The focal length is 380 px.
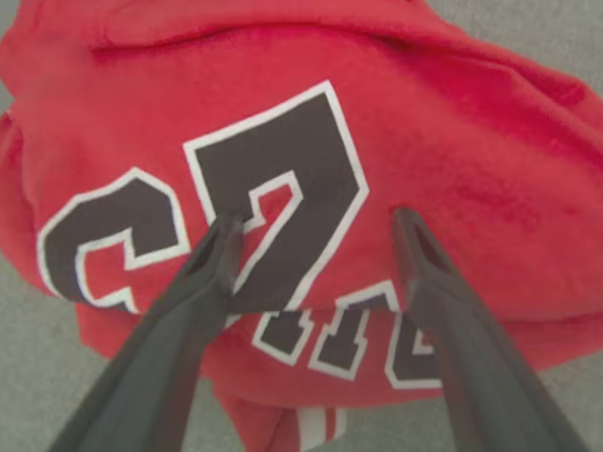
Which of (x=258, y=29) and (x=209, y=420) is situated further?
(x=209, y=420)

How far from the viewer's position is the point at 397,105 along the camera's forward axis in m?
0.110

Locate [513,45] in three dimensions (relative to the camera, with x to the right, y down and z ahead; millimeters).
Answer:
(90, -77, 148)

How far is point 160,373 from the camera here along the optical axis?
67 millimetres

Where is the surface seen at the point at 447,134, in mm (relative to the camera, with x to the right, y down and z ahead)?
(43, -27, 107)

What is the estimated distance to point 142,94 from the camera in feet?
0.403

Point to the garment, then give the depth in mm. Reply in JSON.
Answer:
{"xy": [477, 183], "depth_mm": 105}

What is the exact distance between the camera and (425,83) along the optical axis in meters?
0.114

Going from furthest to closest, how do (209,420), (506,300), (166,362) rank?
(209,420), (506,300), (166,362)

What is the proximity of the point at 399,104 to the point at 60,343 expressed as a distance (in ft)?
0.550

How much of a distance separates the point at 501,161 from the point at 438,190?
2.0 cm

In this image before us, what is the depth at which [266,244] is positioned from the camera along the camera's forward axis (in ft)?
0.353

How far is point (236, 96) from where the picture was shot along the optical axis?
0.117 m

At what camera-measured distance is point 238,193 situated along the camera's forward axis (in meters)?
0.112

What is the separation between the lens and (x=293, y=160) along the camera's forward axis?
0.110 meters

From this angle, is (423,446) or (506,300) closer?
(506,300)

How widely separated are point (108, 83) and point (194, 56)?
0.097 ft

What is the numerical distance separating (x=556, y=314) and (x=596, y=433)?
0.061 meters
